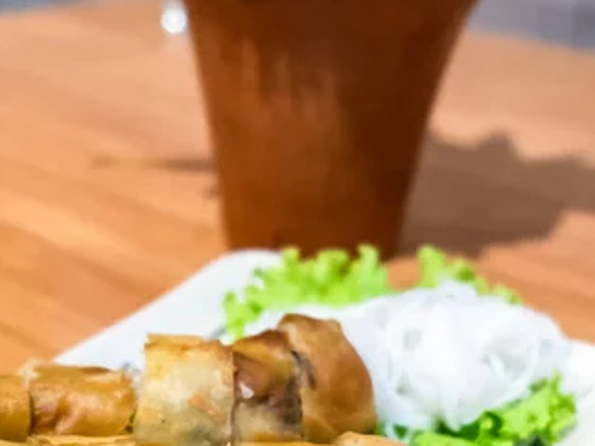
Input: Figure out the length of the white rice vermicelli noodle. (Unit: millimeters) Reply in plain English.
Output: My estimate is 93 mm.
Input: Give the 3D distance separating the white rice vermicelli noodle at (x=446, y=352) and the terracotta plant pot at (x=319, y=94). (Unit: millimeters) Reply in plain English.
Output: Around 124 mm, point to point.
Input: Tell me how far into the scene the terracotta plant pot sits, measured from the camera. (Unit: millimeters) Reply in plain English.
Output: It's 571 mm away.
